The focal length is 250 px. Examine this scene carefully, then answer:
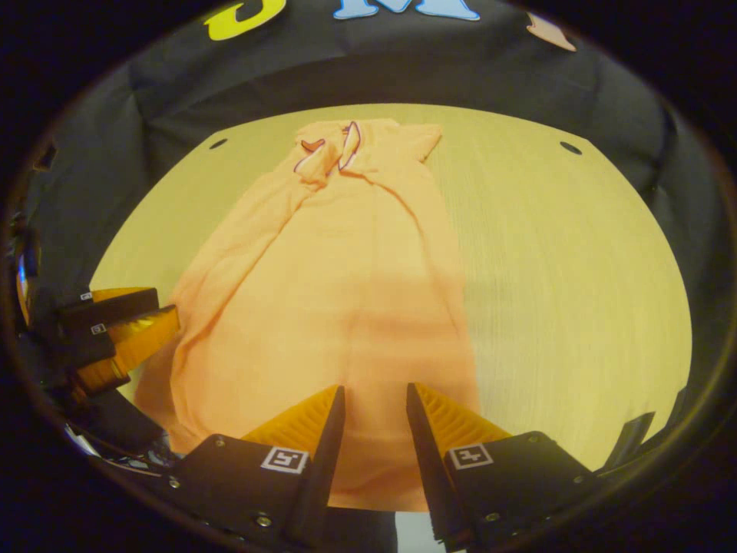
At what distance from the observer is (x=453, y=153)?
313 mm

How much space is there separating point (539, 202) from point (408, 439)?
31.8 centimetres

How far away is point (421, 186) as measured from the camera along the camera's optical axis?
25.5cm

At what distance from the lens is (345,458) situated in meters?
0.127

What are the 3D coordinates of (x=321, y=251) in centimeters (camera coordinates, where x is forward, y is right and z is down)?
(22.6, -4.4, -2.7)

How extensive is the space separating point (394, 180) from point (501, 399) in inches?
10.39

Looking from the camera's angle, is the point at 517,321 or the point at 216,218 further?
the point at 216,218

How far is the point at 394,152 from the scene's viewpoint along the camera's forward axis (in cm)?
29.5

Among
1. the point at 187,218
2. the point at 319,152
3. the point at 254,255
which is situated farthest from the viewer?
the point at 187,218

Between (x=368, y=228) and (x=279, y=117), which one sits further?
(x=279, y=117)

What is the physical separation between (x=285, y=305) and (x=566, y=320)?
25.0 cm

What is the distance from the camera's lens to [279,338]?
185 mm

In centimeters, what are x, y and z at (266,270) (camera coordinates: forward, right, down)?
(22.1, -9.8, -0.7)

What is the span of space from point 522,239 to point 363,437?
0.246m

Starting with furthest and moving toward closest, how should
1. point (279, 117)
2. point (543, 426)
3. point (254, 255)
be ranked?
point (279, 117) → point (254, 255) → point (543, 426)

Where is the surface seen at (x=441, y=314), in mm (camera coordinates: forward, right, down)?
(181, 56, 33)

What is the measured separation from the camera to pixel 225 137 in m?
0.506

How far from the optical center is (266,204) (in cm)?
26.3

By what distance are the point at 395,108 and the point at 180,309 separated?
0.619m

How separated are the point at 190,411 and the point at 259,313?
0.133 metres

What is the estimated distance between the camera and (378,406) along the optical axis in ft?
0.486

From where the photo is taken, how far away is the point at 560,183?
263mm

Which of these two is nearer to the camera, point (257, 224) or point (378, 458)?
point (378, 458)
